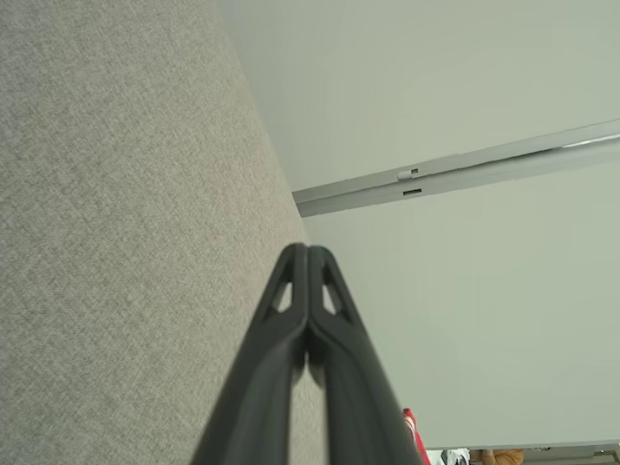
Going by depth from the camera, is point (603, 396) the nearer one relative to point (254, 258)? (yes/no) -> no
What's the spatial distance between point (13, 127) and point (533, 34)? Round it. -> ~64 cm
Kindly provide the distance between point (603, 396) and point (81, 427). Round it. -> ~123 cm
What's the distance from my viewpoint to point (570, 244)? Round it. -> ~80 cm
